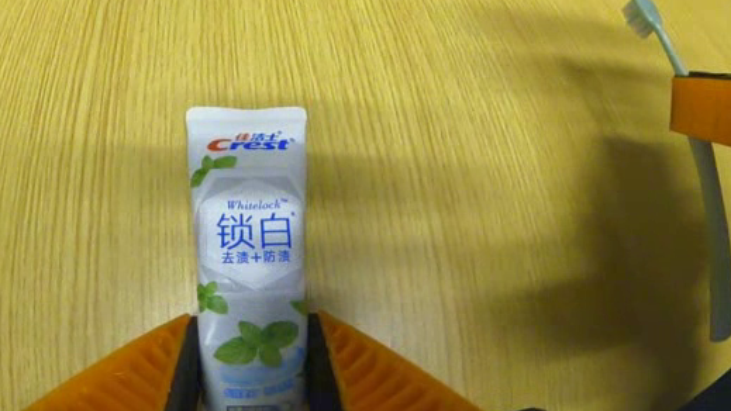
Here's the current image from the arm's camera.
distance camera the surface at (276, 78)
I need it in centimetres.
Roughly 17.4 centimetres
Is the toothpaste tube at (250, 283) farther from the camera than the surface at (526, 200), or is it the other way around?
The surface at (526, 200)
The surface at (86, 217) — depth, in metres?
Roughly 0.136 metres
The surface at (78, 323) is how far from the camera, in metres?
Roughly 0.125 metres
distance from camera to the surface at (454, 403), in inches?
Roughly 3.9 inches
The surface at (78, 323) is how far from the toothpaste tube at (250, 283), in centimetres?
Roughly 6.8 centimetres
